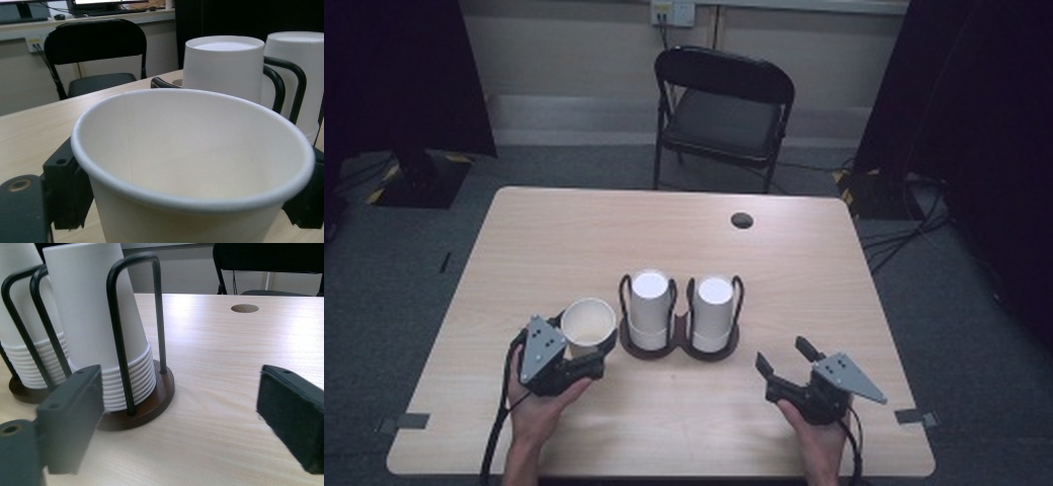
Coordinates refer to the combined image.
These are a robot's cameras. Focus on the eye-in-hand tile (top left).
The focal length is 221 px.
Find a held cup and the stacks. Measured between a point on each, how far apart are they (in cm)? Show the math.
Held cup: at (191, 167), depth ≈ 10.7 cm
Stacks: at (224, 65), depth ≈ 13.8 cm
Difference in the image plane ≈ 6.3 cm
Depth difference = 13.8 - 10.7 = 3.1 cm
Total distance = sqrt(difference in the image plane^2 + depth difference^2) = sqrt(6.3^2 + 3.1^2) = 7.0 cm
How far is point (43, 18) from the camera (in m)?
1.495
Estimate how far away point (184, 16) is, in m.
1.403
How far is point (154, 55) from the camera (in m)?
1.730
